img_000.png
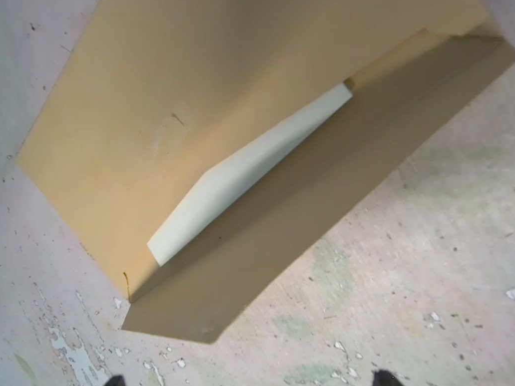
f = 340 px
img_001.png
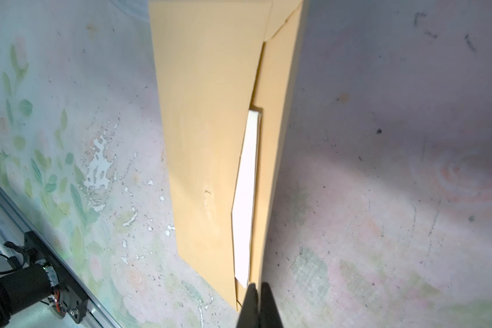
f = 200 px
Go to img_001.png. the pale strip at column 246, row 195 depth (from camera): 11.9 cm.
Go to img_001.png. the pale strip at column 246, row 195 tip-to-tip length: 11.7 cm.
